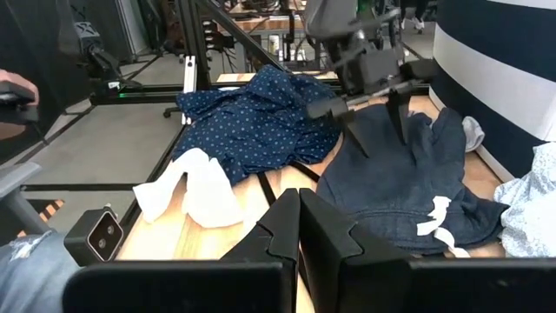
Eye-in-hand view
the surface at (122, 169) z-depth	181 centimetres.
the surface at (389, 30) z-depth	34 centimetres.
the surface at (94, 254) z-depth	29 centimetres.
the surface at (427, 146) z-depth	39 centimetres.
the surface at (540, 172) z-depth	30 centimetres.
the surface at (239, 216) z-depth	35 centimetres.
